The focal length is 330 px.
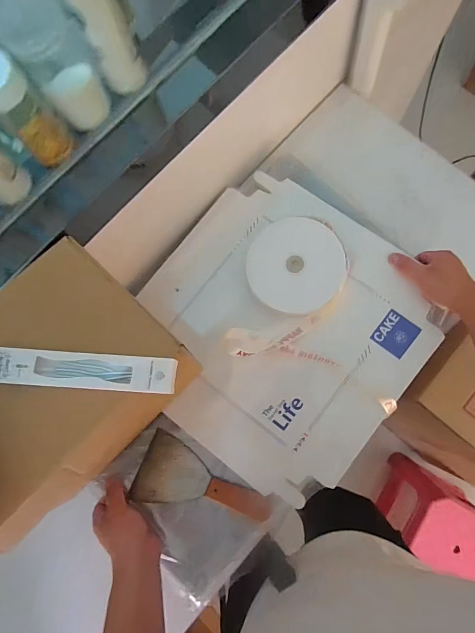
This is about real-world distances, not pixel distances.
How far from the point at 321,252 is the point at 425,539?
38.69 inches

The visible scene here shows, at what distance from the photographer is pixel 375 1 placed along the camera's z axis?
44.0cm

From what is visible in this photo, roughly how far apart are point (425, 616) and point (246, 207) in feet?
1.778

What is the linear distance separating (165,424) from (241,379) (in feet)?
0.436

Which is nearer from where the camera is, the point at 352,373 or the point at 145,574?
the point at 145,574

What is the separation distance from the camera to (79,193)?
1.385ft

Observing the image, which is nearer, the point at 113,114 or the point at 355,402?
the point at 113,114

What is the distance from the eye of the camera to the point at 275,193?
525 millimetres

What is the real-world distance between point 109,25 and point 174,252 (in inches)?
10.70

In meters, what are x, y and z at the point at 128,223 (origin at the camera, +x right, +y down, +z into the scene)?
(-0.142, -0.121, 0.461)

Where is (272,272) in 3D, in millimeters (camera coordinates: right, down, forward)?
(54, -62, 489)

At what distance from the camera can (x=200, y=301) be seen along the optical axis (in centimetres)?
51.6

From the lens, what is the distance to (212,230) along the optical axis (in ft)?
1.773

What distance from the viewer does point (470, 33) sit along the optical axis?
123.4cm

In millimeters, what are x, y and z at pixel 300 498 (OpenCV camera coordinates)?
(89, 255, 447)

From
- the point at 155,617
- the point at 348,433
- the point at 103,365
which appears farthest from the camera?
the point at 348,433

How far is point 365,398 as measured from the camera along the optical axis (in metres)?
0.454

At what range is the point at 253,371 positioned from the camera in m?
0.480

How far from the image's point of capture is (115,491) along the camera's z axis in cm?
43.2

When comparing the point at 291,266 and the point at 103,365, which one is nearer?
the point at 103,365

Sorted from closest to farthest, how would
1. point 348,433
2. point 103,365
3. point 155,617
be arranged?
point 103,365, point 155,617, point 348,433

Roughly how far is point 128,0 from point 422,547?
1.407 m

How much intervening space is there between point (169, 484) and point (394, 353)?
1.207 ft
